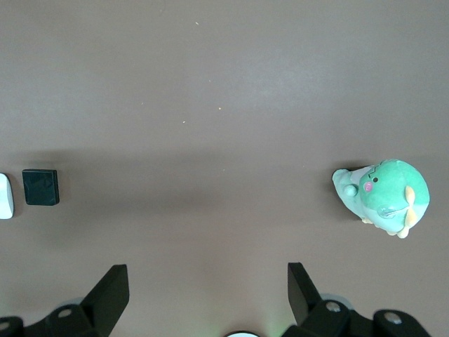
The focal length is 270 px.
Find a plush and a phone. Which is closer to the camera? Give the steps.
Plush: pixel (382, 194), depth ~ 44.1 cm
Phone: pixel (41, 186), depth ~ 61.9 cm
Depths: 44.1 < 61.9
Closer to the camera: plush
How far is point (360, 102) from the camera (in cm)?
57.0
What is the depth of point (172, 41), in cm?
56.0
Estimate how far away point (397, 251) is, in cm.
63.5
